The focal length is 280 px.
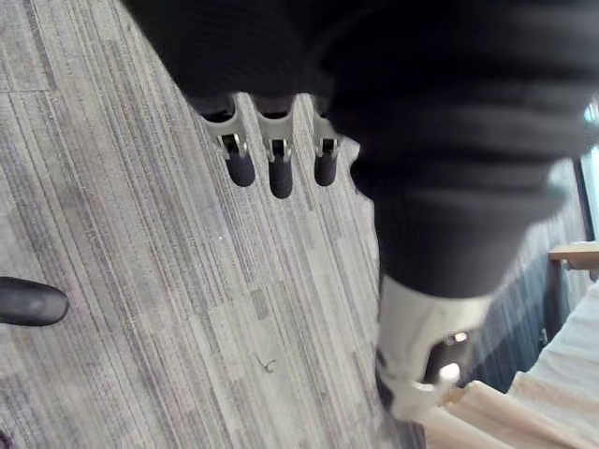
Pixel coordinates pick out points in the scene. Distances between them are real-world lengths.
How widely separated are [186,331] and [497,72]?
2.056 feet

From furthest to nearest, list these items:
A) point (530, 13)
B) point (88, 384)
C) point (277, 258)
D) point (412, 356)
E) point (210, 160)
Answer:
point (277, 258) → point (210, 160) → point (88, 384) → point (412, 356) → point (530, 13)

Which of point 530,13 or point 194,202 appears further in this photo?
point 194,202

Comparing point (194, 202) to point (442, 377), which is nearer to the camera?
point (442, 377)

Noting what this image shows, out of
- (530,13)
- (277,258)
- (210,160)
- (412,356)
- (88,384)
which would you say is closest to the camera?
(530,13)

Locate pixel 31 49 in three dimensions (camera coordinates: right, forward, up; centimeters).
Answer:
(-45.0, 45.0, 30.2)

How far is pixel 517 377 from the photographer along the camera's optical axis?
0.741 meters

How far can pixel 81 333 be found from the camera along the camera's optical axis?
475 millimetres

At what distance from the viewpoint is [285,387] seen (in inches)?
26.77

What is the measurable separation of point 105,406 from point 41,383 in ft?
0.345

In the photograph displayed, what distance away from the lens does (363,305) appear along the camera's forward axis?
0.838 m

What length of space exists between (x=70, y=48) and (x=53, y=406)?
1.965ft

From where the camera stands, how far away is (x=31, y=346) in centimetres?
43.9

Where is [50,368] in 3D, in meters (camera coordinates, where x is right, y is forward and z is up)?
(-0.412, 0.450, -0.215)

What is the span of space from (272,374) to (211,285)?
0.261 meters

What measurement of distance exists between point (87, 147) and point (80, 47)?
0.177 metres

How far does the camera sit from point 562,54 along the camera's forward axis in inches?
1.67

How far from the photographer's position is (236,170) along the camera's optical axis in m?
0.162

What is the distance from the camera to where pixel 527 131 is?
0.048 metres

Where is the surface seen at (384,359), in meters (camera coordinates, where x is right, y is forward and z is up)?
(0.022, 0.080, -0.036)

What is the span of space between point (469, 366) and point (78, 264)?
120.0 centimetres

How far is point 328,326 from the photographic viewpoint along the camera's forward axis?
0.759 meters

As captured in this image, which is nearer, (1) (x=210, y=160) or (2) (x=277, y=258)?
(1) (x=210, y=160)
